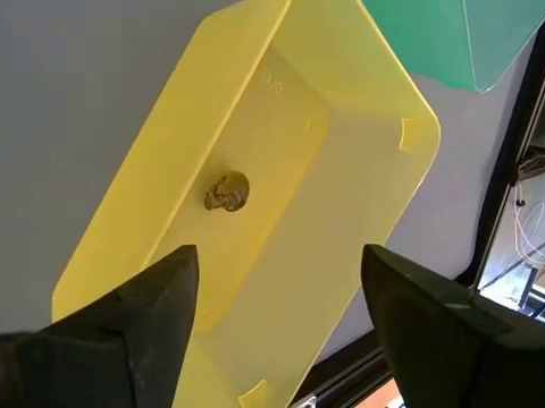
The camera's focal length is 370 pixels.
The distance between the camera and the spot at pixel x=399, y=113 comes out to 19.5 centimetres.
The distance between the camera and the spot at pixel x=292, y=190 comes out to 23.5 centimetres.
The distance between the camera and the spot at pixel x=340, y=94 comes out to 20.7 centimetres.
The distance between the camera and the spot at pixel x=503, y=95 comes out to 37.7 centimetres.
